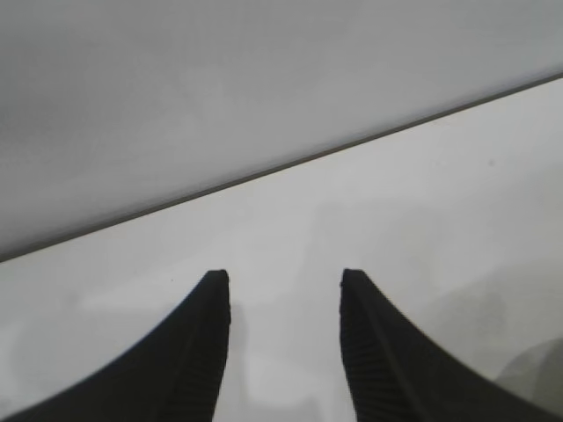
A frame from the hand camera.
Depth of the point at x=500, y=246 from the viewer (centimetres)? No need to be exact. The point at x=500, y=246 sits about 32 centimetres away.
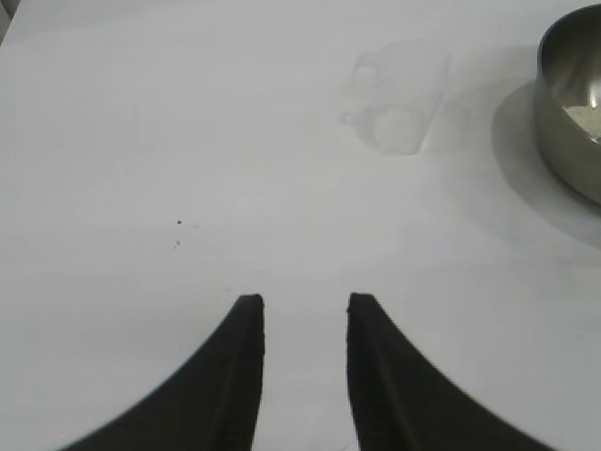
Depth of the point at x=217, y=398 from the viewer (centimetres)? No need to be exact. The point at x=217, y=398 sits about 8 centimetres away.
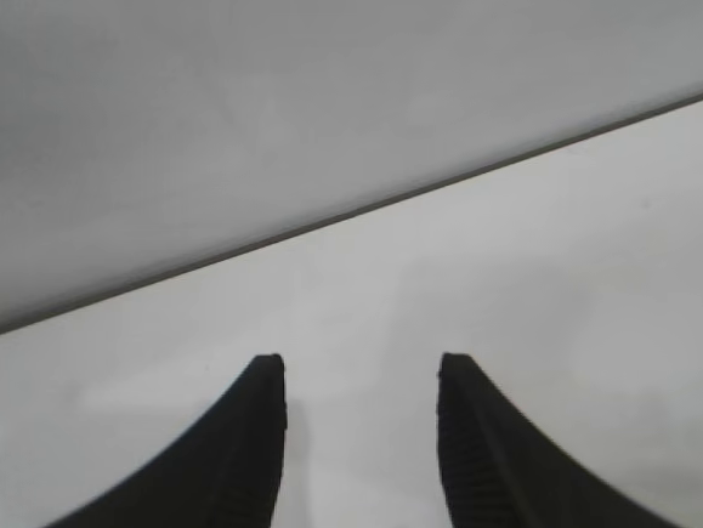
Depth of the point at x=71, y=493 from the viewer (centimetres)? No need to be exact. The point at x=71, y=493 sits about 25 centimetres away.
